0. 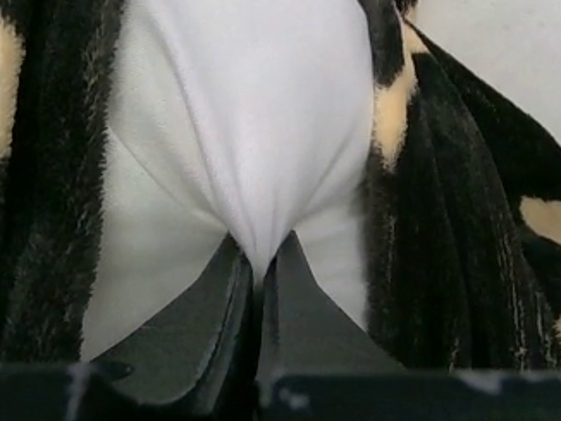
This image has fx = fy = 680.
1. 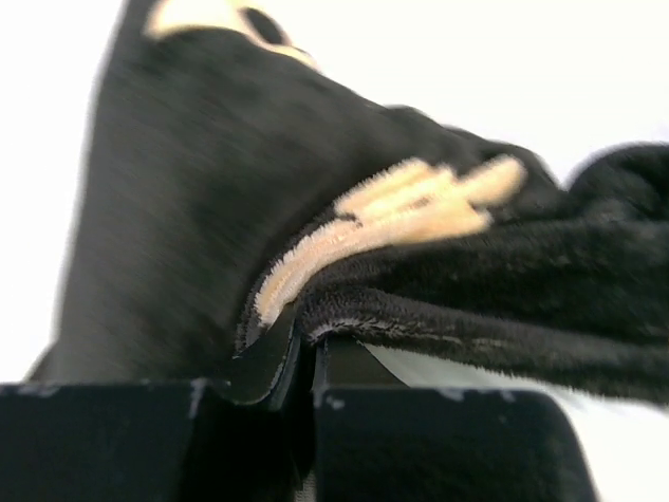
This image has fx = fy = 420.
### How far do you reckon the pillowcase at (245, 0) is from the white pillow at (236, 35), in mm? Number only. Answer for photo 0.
9

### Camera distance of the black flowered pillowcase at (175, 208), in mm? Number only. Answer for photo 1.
180

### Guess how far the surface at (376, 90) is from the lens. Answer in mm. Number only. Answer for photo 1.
410

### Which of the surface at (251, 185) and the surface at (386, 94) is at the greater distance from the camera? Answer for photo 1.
surface at (386, 94)

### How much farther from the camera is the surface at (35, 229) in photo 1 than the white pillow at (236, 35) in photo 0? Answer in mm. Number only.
221

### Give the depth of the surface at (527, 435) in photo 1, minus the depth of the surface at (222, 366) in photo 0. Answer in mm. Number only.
-48

